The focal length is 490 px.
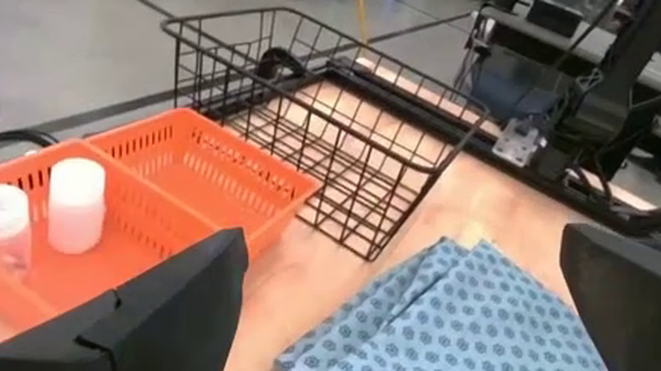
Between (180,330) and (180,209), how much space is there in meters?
0.286

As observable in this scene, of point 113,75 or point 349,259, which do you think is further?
point 113,75

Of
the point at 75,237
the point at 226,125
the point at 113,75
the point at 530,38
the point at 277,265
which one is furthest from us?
the point at 113,75

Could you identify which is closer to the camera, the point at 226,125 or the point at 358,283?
the point at 358,283

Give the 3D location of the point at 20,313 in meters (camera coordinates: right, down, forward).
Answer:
(-0.177, 0.073, 0.296)

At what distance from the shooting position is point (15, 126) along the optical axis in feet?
5.950

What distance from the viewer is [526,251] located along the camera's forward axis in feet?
1.849

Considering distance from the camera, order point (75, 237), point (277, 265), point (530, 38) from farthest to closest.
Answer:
point (530, 38)
point (277, 265)
point (75, 237)

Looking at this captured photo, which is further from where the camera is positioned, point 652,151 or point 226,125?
point 652,151

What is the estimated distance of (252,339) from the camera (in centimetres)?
35.7

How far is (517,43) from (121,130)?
939mm

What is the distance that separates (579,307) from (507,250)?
0.484 m

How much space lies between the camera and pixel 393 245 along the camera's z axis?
1.628 ft

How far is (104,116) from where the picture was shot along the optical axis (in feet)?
6.721

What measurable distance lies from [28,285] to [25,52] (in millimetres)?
2343

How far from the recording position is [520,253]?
1.827 ft

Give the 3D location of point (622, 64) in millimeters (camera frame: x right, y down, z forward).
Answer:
(370, -153, 594)

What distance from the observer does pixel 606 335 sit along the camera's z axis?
0.089m

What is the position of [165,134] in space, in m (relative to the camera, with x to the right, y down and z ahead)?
(-0.150, -0.047, 0.458)

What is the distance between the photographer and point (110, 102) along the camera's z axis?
2.145 meters

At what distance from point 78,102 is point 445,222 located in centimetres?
194.3

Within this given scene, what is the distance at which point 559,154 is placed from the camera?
69.3cm

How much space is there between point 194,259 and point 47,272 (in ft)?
1.023
